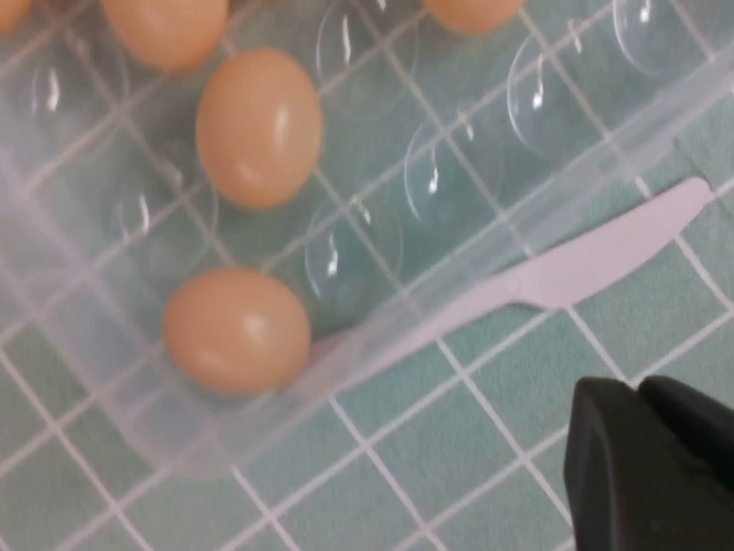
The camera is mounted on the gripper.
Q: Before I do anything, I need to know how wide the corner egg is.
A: 5.3 cm
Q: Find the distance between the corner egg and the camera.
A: 23.9 cm
